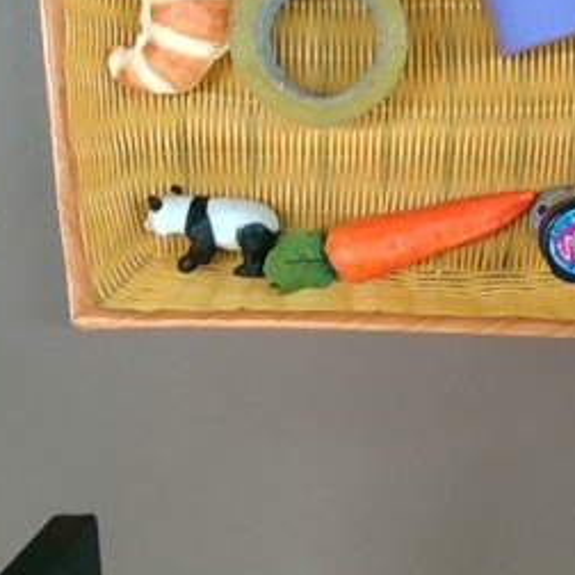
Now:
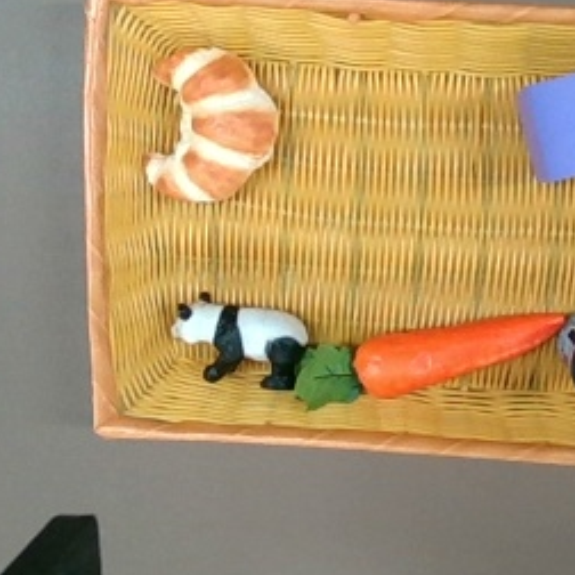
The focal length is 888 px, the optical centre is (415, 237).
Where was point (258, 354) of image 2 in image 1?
[230, 243]
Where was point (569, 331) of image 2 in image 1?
[539, 207]
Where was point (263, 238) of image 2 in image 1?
[230, 129]
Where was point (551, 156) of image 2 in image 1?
[508, 25]
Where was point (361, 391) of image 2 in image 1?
[334, 276]
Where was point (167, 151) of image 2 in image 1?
[129, 44]
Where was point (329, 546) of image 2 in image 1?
[313, 433]
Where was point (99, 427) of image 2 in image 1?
[75, 318]
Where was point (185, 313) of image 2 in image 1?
[156, 205]
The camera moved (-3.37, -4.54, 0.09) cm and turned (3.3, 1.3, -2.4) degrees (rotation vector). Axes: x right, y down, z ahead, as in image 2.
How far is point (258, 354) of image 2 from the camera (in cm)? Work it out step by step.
Match in image 1: (230, 243)
Lens distortion: small
Corrected for the turn = (230, 243) rotated by (-3.3, -1.3, 2.4) degrees = (207, 286)
Parallax in y = 286 − 354 = -68 px
Pixels from centre = 286 − 237 = 49 px
Depth = (focal length × move down − pixels from centre × move ahead) / parallax = (888 × (-4.54) − 49 × 0.09) / (-68) = (-4031.52 − 4.41) / (-68) = -4035.93 / (-68) = 59.4 cm
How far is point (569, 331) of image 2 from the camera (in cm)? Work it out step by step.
Match in image 1: (539, 207)
Lens distortion: small
Corrected for the turn = (539, 207) rotated by (-3.3, -1.3, 2.4) degrees = (519, 263)
Parallax in y = 263 − 331 = -68 px
Pixels from centre = 263 − 237 = 26 px
Depth = (focal length × move down − pixels from centre × move ahead) / parallax = (888 × (-4.54) − 26 × 0.09) / (-68) = (-4031.52 − 2.34) / (-68) = -4033.86 / (-68) = 59.3 cm
